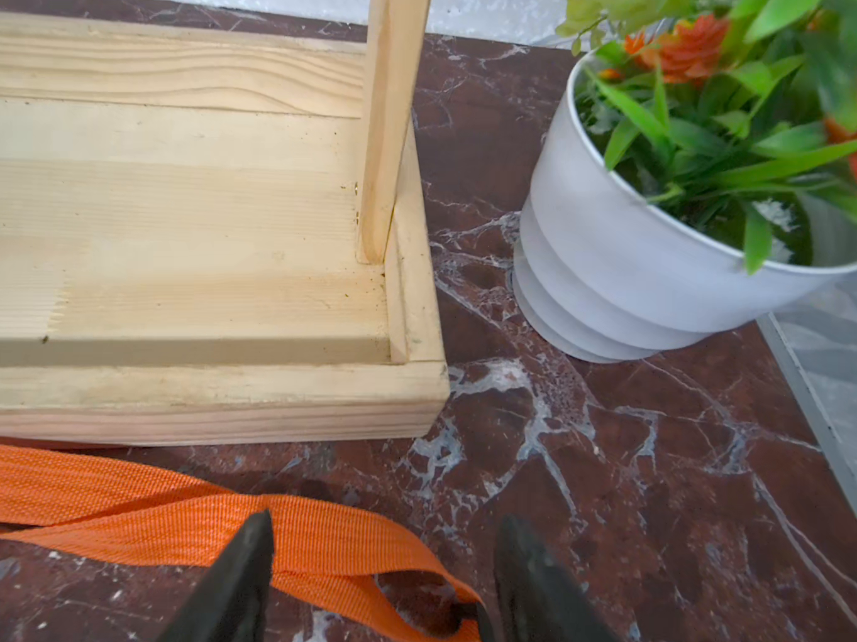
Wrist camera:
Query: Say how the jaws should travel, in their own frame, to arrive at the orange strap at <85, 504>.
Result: left by 11.9 cm, down by 5.9 cm, forward by 5.1 cm
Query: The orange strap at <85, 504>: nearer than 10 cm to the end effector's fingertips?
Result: no
